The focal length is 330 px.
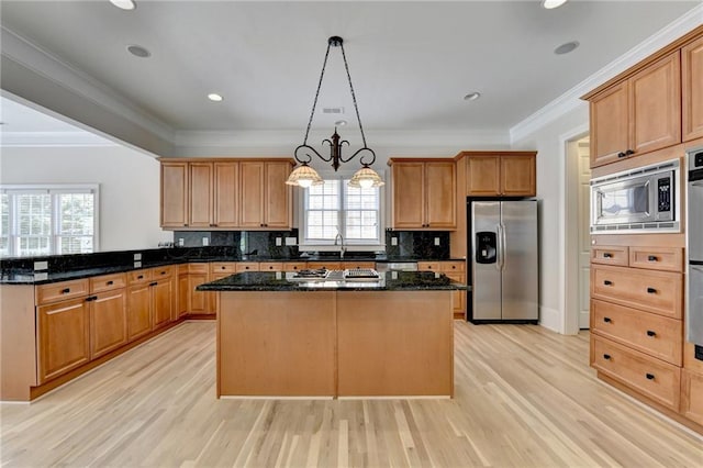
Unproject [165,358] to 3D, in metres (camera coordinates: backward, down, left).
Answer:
(-3.34, 1.26, 1.88)

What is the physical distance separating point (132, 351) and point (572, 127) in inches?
218

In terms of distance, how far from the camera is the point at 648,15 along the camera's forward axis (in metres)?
2.49

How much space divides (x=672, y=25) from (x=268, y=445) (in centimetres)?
421

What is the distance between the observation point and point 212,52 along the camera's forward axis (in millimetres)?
2957

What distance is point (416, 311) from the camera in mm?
2502

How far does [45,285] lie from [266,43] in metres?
2.62

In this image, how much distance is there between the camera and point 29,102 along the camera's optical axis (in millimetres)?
2869

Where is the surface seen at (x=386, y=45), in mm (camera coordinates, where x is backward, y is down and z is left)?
(-2857, -1625, -298)

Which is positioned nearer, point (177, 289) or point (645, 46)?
point (645, 46)

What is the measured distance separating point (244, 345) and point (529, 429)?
2019 millimetres

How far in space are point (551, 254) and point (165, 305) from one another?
5034mm

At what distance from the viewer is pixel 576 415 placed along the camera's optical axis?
7.38 feet

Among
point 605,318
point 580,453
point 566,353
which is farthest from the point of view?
point 566,353

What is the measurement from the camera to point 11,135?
5535 mm

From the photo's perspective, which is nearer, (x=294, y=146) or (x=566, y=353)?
(x=566, y=353)

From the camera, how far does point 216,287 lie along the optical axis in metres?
2.30

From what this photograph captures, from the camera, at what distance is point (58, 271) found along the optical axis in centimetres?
314

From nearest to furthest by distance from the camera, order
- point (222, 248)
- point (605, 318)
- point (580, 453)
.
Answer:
point (580, 453) < point (605, 318) < point (222, 248)

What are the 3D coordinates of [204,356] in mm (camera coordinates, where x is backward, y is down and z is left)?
(-3393, 1254, 1502)

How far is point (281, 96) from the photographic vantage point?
12.9ft

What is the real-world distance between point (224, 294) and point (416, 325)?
1.47 meters

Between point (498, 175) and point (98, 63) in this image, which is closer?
point (98, 63)
